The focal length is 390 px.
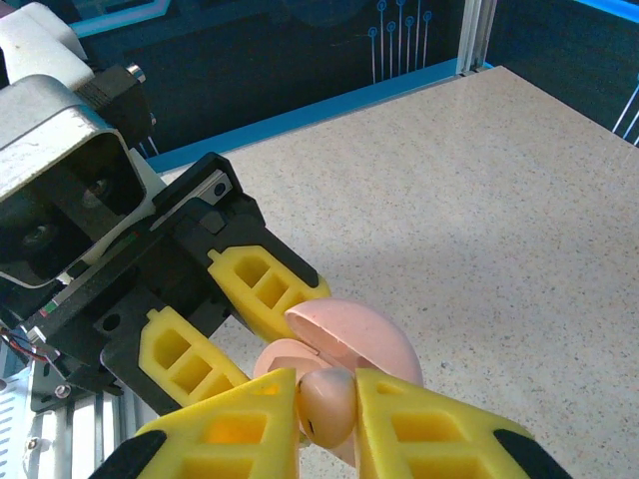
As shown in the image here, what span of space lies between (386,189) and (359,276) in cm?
15.5

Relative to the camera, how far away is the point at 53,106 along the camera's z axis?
0.09 m

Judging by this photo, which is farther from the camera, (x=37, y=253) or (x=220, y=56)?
(x=220, y=56)

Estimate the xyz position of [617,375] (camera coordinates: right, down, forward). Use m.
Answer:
(0.276, 0.123, 0.360)

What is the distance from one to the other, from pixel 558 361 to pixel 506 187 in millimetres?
250

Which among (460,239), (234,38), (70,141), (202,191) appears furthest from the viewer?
(234,38)

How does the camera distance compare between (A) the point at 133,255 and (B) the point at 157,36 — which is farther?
(B) the point at 157,36

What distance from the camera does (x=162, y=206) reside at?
154 mm

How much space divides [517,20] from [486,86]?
11.8 centimetres

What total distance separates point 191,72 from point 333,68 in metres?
0.25

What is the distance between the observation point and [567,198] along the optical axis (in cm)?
50.6

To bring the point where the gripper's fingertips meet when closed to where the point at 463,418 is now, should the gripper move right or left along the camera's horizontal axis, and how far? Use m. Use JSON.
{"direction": "right", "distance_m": 0.023}

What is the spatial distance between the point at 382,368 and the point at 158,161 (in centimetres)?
68.4

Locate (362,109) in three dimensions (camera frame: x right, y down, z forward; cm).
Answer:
(7.6, -24.3, 70.6)

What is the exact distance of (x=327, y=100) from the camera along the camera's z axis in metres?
0.75

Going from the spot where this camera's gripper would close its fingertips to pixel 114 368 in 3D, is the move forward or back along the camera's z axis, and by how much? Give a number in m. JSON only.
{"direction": "forward", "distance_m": 0.025}

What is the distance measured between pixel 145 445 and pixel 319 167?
566 mm

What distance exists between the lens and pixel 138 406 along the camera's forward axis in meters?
0.40

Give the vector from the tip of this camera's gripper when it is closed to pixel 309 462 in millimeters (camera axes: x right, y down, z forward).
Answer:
(-12, 159, 251)

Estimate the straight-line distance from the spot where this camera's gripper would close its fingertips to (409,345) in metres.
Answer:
0.03

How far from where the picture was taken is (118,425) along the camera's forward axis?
1.272 ft

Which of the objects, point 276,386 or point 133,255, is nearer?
point 276,386

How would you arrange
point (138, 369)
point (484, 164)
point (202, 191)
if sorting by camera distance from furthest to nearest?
1. point (484, 164)
2. point (202, 191)
3. point (138, 369)

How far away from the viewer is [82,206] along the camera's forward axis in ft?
0.34

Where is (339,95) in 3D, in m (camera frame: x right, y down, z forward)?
(0.037, -0.288, 0.757)

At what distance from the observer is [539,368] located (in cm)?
37.2

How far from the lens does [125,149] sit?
0.325ft
